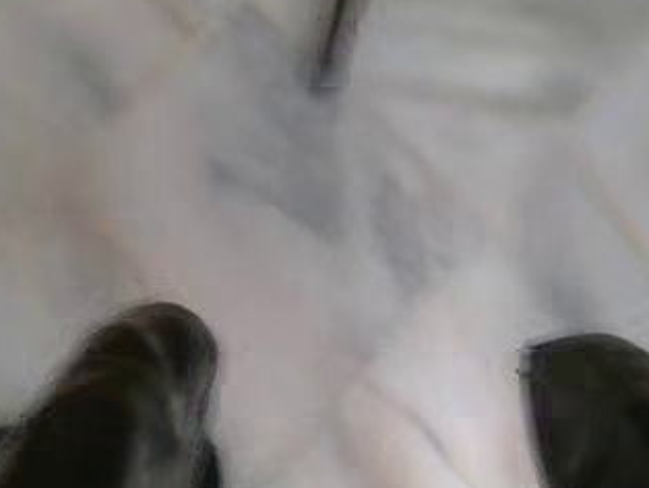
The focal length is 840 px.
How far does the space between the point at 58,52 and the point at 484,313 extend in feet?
1.300

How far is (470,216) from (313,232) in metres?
0.128

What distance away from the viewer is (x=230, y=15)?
67.5 cm

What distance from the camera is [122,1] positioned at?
0.671 m

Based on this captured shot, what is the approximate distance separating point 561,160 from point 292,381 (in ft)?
0.932

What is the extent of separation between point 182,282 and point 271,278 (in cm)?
7.0

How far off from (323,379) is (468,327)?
0.407ft

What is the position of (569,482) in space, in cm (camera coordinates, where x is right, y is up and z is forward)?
(2.6, -2.6, 8.8)

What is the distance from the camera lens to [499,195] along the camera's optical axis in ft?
2.233

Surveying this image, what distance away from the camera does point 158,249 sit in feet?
2.149

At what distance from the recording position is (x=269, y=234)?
26.10 inches

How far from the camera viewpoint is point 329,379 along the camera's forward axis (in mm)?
656

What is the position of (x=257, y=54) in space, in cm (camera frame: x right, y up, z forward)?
(-5.5, 14.9, 67.4)

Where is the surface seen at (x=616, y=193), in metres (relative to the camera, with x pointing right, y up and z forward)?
(0.239, 0.041, 0.690)

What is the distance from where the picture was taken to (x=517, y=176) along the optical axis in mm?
683

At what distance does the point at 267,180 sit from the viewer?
66.7cm

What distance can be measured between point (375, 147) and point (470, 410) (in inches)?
8.85

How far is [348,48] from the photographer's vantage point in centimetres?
68.1
